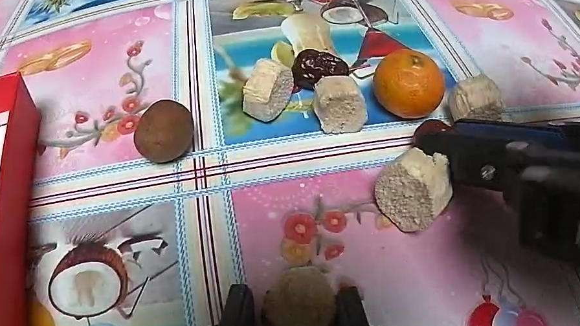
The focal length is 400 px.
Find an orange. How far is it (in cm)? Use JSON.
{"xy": [408, 78], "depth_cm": 15.8}
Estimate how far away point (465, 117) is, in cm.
16.3
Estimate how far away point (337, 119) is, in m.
0.16
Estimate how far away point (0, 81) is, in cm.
14.6
